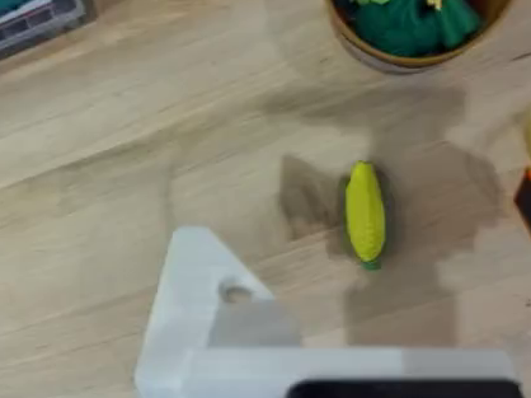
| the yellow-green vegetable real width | 3.3 centimeters |
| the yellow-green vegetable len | 9.6 centimeters |
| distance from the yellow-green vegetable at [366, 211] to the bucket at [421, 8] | 17.2 centimeters |
